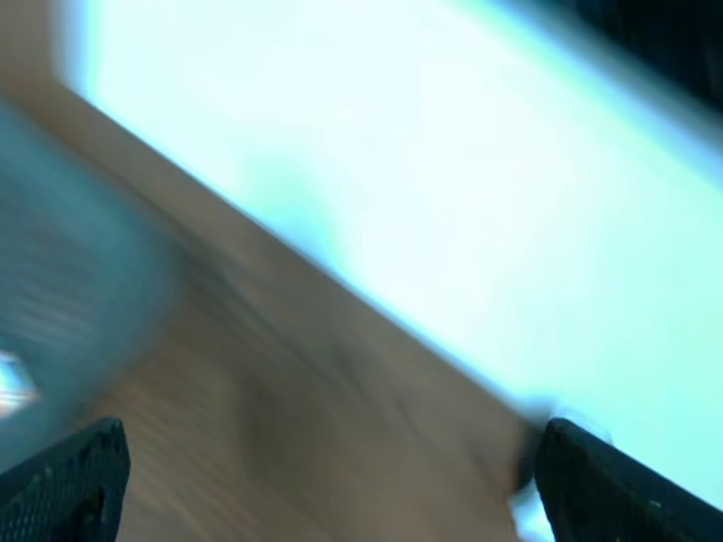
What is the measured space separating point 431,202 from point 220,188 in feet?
0.982

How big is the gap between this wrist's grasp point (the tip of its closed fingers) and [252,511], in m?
0.429

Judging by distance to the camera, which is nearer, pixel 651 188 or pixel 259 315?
pixel 651 188

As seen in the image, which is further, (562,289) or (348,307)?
(348,307)

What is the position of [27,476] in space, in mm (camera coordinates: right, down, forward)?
(-48, 30, 67)

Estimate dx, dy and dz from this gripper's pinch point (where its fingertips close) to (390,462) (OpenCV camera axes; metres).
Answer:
(0.040, 0.182, 0.457)

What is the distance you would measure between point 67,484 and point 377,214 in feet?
1.728

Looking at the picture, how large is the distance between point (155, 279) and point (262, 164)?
0.192 m

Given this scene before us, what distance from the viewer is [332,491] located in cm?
50.6

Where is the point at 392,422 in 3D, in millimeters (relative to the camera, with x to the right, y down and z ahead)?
(35, 179, 582)

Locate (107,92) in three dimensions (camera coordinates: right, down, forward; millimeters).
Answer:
(-349, -246, 646)

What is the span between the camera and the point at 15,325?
420mm

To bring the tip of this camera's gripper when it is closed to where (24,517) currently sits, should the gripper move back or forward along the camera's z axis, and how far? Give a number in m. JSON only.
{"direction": "back", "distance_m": 0.033}

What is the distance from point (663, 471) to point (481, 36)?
566mm

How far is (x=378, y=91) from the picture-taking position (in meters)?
0.496

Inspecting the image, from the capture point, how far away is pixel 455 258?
576 mm

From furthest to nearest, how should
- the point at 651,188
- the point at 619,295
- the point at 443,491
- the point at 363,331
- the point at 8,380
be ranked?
the point at 363,331 > the point at 443,491 > the point at 619,295 > the point at 651,188 > the point at 8,380

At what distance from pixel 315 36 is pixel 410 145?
0.475ft

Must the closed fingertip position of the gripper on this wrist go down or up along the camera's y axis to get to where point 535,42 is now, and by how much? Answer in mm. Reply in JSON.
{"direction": "up", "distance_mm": 233}

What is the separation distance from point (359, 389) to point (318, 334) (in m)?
0.083

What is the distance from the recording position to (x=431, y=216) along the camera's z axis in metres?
0.556

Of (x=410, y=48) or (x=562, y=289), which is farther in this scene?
(x=562, y=289)

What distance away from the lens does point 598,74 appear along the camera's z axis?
1.438 ft

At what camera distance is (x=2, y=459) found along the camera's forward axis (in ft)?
1.217

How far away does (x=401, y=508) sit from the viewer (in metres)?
0.526

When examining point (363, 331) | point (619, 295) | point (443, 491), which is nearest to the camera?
point (619, 295)

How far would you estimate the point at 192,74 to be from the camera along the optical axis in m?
0.574
